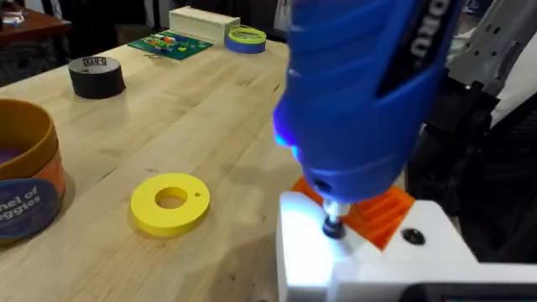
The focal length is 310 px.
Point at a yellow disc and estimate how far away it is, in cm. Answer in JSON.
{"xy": [170, 201], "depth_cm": 37.2}
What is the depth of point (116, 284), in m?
0.283
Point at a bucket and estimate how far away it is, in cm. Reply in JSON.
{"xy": [25, 180], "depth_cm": 27.3}
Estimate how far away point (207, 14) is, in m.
0.946
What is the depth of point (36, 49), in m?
2.930
